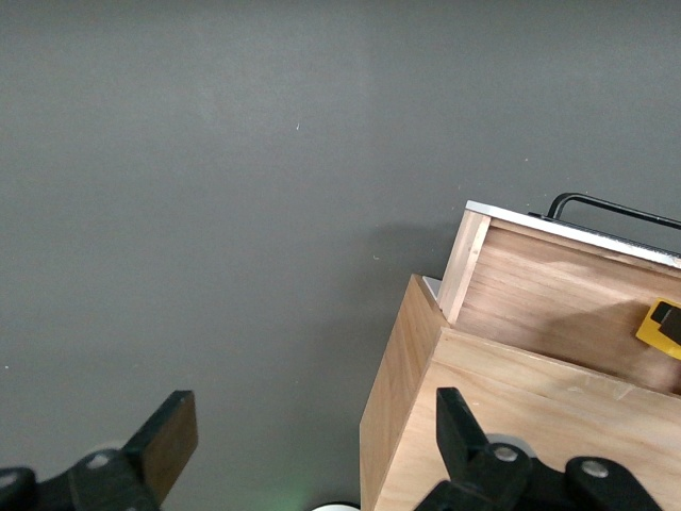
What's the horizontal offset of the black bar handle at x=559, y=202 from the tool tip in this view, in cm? For the black bar handle at x=559, y=202: 22.5 centimeters to the right.
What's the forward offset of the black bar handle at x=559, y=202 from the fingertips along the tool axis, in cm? About 25.6 centimeters, forward only.
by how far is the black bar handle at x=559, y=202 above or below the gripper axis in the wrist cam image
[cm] Target offset 9.8 centimeters up.
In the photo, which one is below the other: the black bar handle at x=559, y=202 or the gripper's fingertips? In the photo, the gripper's fingertips are below the black bar handle at x=559, y=202.
